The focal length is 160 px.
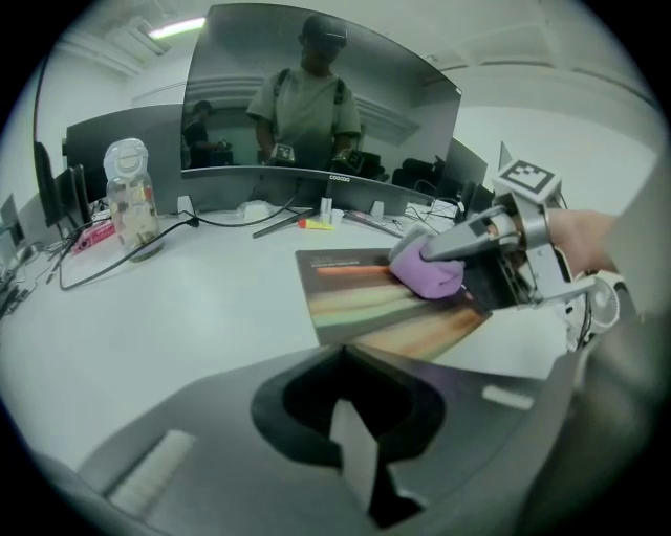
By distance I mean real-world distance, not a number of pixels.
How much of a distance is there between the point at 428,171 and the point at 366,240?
28.4 centimetres

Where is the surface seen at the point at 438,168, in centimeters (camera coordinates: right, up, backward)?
(28.7, 28.5, -36.1)

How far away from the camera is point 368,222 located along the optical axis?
0.382 metres

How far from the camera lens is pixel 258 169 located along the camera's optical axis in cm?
24.5

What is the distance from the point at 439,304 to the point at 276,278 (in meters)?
0.203

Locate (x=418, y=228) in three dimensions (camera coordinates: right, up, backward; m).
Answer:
(0.110, 0.054, -0.199)

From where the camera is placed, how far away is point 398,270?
197 mm

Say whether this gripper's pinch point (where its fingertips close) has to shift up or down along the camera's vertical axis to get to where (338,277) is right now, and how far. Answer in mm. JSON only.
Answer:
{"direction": "up", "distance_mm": 41}

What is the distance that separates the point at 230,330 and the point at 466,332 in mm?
237

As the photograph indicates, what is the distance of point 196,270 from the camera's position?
164 millimetres

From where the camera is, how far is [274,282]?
0.566 feet

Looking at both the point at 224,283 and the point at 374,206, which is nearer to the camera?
the point at 224,283

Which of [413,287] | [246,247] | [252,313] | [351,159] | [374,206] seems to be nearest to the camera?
[252,313]

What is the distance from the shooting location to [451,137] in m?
0.313

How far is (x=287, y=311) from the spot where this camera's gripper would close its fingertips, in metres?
0.065

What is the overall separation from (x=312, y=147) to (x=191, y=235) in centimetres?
28.8

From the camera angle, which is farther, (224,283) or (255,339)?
(224,283)

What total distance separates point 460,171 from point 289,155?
3.195 feet

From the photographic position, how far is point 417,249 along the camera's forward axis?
18.1cm

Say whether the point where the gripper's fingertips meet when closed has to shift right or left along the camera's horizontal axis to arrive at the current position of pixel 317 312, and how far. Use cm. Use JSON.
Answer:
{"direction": "left", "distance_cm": 2.7}

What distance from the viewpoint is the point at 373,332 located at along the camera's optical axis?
0.134 m

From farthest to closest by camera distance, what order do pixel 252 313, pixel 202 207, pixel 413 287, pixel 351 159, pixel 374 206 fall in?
pixel 374 206, pixel 202 207, pixel 351 159, pixel 413 287, pixel 252 313

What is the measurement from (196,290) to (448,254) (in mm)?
275

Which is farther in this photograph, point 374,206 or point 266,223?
point 374,206

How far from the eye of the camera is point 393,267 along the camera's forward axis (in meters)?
0.205

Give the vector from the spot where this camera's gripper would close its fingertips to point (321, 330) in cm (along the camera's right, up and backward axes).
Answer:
(-2.2, 0.0, -1.9)

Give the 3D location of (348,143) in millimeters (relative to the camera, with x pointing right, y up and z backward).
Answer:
(22, 250, -270)
